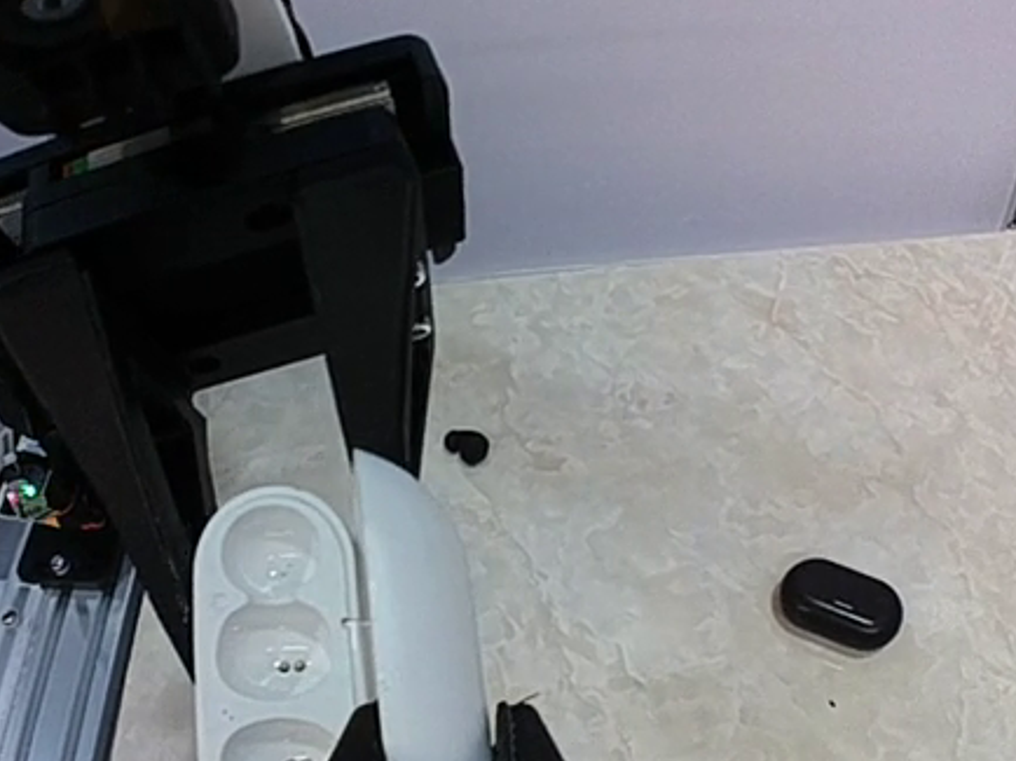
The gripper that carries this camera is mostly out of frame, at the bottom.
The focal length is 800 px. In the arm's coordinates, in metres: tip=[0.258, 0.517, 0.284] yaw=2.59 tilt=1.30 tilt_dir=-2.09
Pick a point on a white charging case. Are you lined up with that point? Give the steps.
White charging case: at (319, 624)
Spot straight below the gripper: (443, 738)
Error right in the picture ≈ -0.016 m
Error up in the picture ≈ 0.017 m
Picture right, in the arm's axes = (cos(yaw), sin(yaw)) = (cos(2.59), sin(2.59)) = (-0.852, 0.524)
Picture up, in the arm's axes = (-sin(yaw), cos(yaw)) = (-0.524, -0.852)
Move = error right × picture right + error up × picture up = -0.016 × (-0.852, 0.524) + 0.017 × (-0.524, -0.852) = (0.005, -0.023) m
Target = tip + move = (0.258, 0.517) + (0.005, -0.023) = (0.263, 0.494) m
Length of the move = √(0.005² + (-0.023)²) = 0.024 m
Lined up (within 0.02 m)? 0.024 ≥ 0.02, so no
